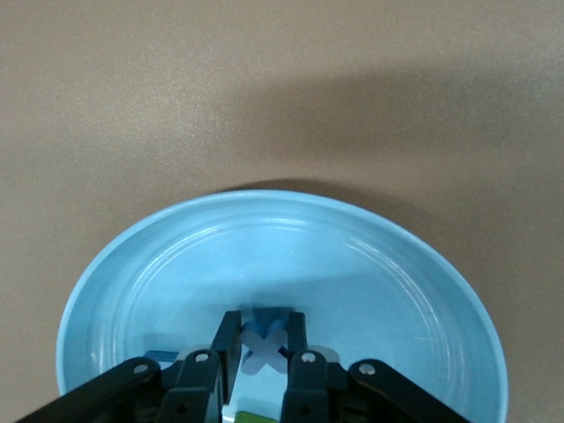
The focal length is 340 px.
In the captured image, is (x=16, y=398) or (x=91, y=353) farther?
(x=16, y=398)

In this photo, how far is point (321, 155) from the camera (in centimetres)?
14.6

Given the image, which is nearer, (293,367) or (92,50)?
(293,367)

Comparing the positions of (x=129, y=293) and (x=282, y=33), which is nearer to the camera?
(x=282, y=33)

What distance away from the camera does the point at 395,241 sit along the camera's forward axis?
13.3 cm

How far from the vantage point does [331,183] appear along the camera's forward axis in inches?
5.86

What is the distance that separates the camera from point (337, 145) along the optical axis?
0.473ft

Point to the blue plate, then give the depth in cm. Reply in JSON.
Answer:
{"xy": [159, 264], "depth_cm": 15.8}

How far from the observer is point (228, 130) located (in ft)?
0.48

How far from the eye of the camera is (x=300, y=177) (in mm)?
149

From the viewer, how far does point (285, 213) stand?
0.14 meters

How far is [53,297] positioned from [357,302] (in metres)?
0.16

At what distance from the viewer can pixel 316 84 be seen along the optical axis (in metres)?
0.14

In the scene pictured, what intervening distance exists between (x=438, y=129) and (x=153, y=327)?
162 mm

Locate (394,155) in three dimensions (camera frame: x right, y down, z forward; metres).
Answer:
(0.046, -0.025, 0.143)

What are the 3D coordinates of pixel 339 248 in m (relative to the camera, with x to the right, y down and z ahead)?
(0.024, 0.015, 0.150)

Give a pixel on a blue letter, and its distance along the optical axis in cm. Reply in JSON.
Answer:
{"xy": [264, 337], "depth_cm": 15.1}

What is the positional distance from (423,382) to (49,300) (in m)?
0.20

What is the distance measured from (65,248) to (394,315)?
0.16 meters
